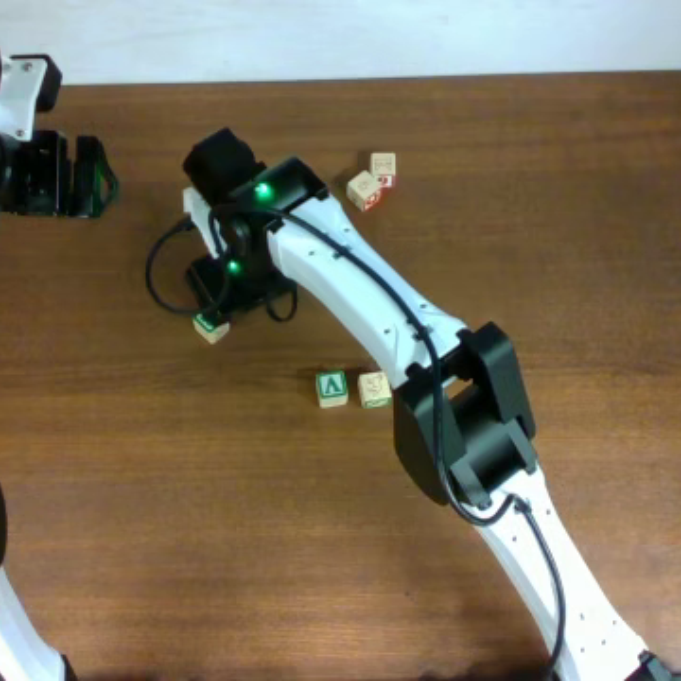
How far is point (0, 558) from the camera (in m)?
0.530
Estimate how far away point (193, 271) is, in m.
0.859
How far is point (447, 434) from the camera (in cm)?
60.7
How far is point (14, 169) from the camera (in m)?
0.667
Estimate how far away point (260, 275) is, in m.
0.821
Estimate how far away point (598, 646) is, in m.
0.670
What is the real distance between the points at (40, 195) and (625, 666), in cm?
59.3
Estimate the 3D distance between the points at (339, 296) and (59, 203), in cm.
23.6
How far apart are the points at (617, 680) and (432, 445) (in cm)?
25.8
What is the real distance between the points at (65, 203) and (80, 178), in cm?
2.4
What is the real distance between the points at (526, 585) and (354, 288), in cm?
26.6
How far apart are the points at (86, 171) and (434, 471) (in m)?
0.364
